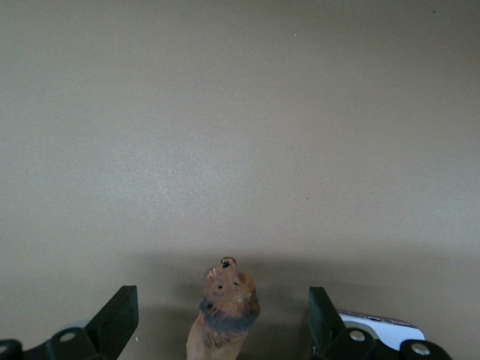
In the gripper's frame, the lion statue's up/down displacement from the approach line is 0.4 inches down.
